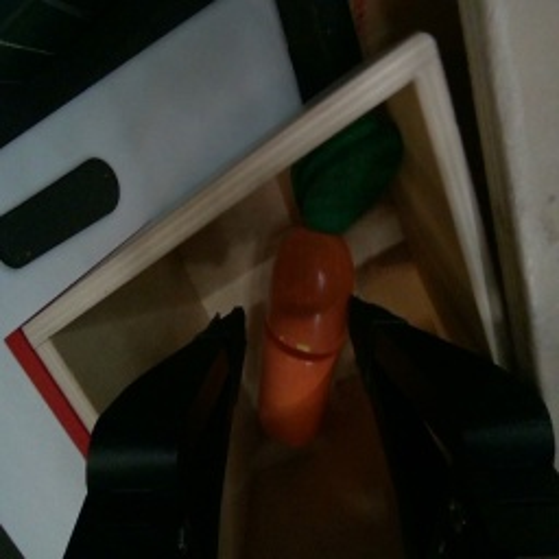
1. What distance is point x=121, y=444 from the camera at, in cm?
7.1cm
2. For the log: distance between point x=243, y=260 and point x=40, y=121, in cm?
11.6cm
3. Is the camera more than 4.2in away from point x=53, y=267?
yep
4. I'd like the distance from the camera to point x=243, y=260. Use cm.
18.4cm
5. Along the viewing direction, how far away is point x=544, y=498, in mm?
67mm
